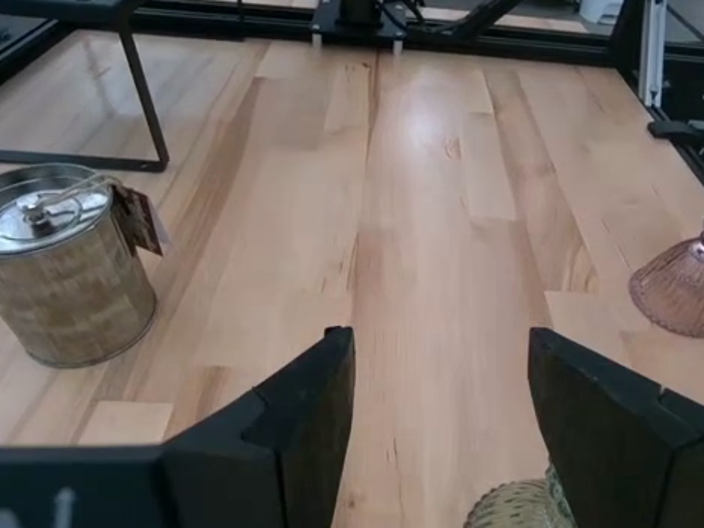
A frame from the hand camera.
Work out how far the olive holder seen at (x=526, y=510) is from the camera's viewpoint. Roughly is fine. 9 inches
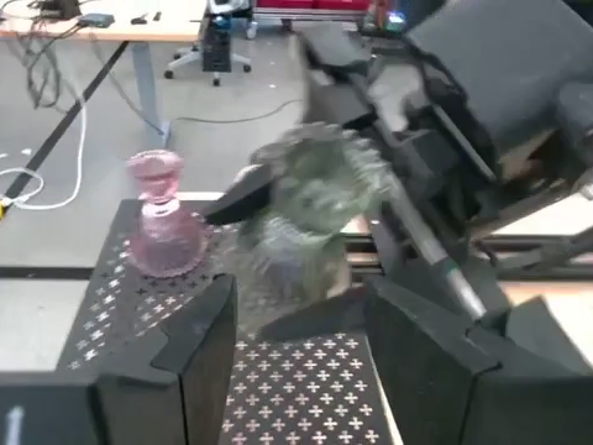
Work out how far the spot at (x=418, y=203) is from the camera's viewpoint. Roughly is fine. 6 inches
